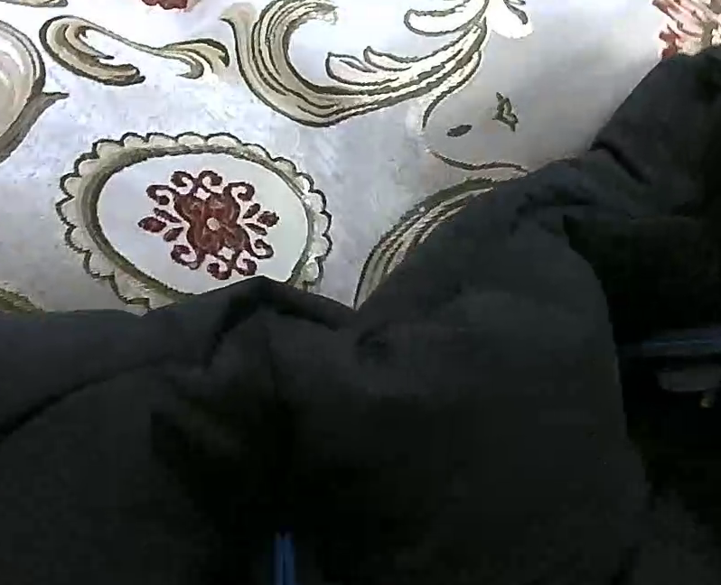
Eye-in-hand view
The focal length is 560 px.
Depth reading at point (166,497)?
a. 9 in b. 3 in c. 5 in

b

How far does point (372,426) sit from point (23,65)?
a. 3 in b. 5 in

b

Estimate the real-world distance between point (235,93) and point (176,123).
a. 2 in b. 1 in

b

depth from camera for point (194,546)
a. 14 in b. 3 in c. 2 in d. 7 in

b

Figure out whether point (372,426) or point (176,123) is nearer the camera.
a. point (176,123) b. point (372,426)

b

Find the distance between point (113,524) and the camera.
a. 3 in b. 6 in c. 1 in d. 13 in

a

Estimate depth: point (23,65).
a. 2 in b. 5 in

b

Estimate depth: point (235,93).
a. 31 in b. 14 in c. 6 in

c

